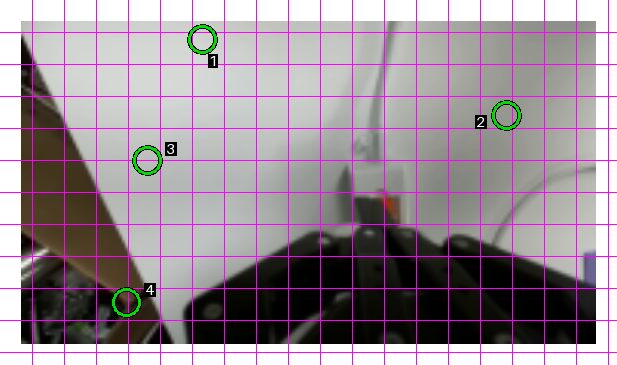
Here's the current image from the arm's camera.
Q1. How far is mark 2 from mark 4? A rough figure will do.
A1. 719 millimetres

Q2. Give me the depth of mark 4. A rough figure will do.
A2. 661 millimetres

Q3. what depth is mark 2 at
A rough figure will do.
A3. 303 millimetres

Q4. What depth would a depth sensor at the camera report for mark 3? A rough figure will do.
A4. 328 millimetres

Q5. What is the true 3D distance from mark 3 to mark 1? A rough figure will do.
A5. 129 millimetres

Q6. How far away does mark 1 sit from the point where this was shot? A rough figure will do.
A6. 295 millimetres

